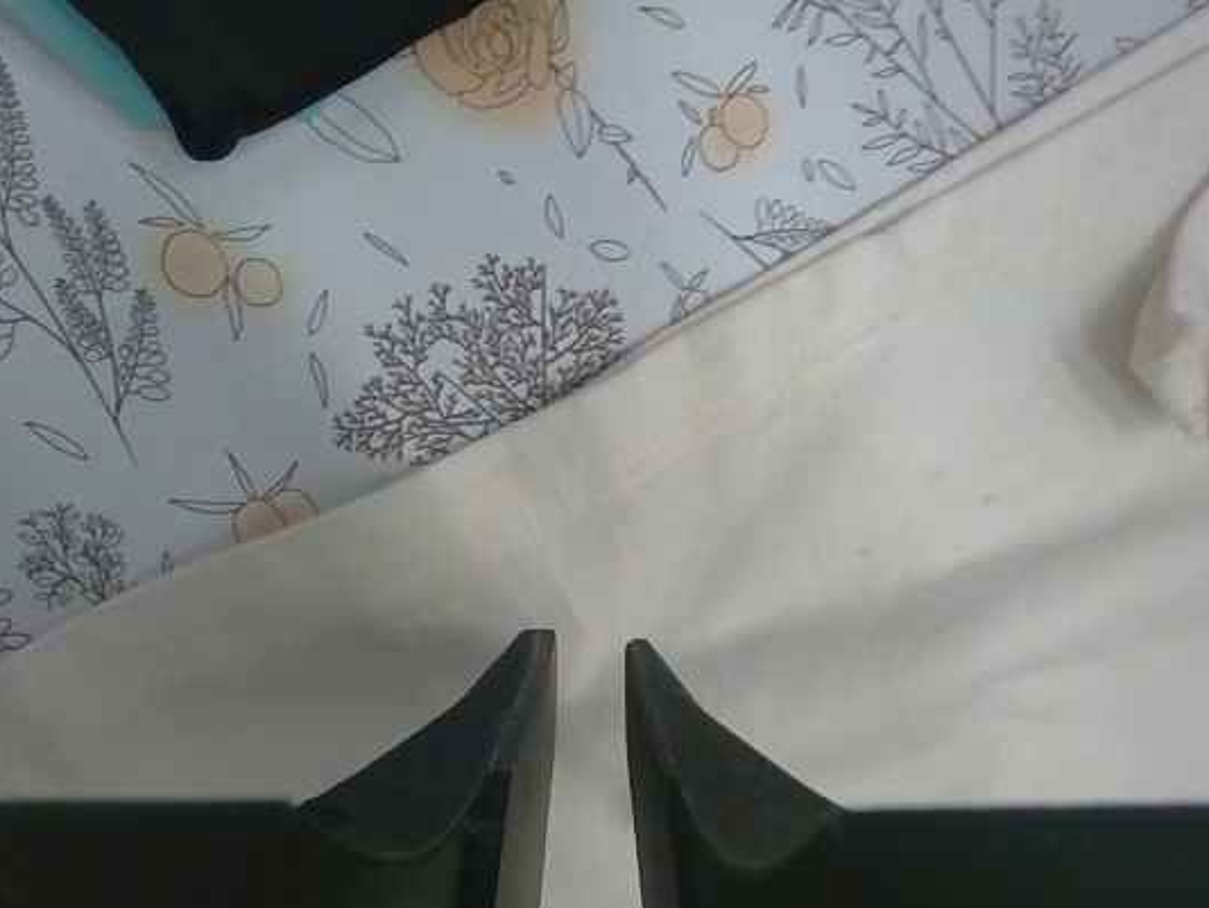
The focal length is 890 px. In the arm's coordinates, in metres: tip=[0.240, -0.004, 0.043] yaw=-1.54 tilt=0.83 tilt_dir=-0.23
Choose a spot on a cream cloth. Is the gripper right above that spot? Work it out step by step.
Cream cloth: at (893, 503)
Going straight down, the gripper lands at: (550, 633)
Offset right in the image ≈ 0.073 m
Offset up in the image ≈ 0.025 m
Image right, in the arm's axes = (cos(yaw), sin(yaw)) = (cos(-1.54), sin(-1.54)) = (0.031, -1.000)
Image up, in the arm's axes = (-sin(yaw), cos(yaw)) = (1.000, 0.031)
Move = offset right × image right + offset up × image up = 0.073 × (0.031, -1.000) + 0.025 × (1.000, 0.031) = (0.027, -0.072) m
Target = tip + move = (0.240, -0.004) + (0.027, -0.072) = (0.267, -0.076) m
Distance to move = √(0.027² + (-0.072)²) = 0.077 m
Lined up (within 0.02 m)? 0.077 ≥ 0.02, so no
